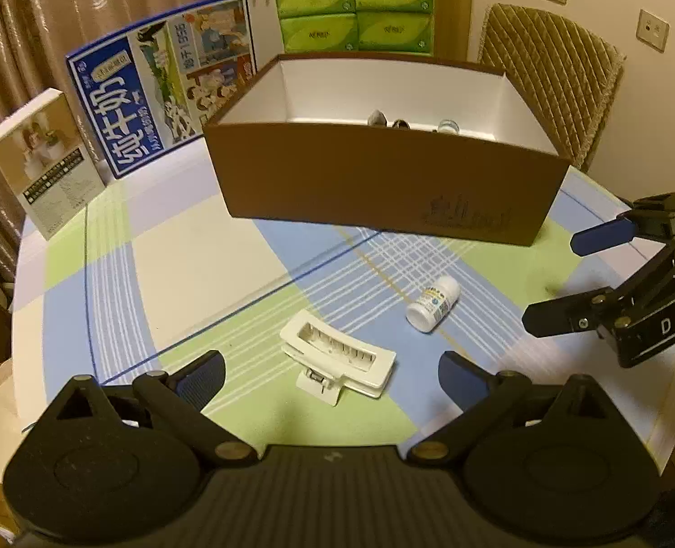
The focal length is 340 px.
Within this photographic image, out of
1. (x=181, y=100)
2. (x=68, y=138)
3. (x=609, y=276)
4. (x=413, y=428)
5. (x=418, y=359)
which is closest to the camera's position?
(x=413, y=428)

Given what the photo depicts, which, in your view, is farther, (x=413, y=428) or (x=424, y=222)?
(x=424, y=222)

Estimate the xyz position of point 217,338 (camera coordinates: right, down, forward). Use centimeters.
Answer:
(-10.6, 5.7, 28.0)

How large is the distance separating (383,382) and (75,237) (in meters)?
0.448

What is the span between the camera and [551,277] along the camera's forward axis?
29.9 cm

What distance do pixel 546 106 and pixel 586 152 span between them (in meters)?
0.166

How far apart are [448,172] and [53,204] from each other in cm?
52.3

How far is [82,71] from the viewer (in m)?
0.294

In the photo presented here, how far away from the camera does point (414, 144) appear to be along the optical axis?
26.0cm

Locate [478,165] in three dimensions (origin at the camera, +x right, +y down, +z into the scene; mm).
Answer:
(122, -94, 262)

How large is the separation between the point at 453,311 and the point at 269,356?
16.4 cm

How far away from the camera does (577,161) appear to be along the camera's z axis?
2.317 ft

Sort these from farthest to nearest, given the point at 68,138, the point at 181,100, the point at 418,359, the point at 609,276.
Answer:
the point at 181,100
the point at 68,138
the point at 609,276
the point at 418,359

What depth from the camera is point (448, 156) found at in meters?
0.263

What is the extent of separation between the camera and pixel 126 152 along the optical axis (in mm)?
428

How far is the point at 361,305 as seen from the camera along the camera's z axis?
11.67 inches

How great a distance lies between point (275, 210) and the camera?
352mm

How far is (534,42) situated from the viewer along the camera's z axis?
0.632 meters

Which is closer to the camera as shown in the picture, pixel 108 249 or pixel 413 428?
pixel 413 428

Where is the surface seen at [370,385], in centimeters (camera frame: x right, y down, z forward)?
(2.3, 7.6, 22.1)

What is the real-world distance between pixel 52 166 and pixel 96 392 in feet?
1.530

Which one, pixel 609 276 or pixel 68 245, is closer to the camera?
pixel 609 276

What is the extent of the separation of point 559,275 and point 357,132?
0.824 ft
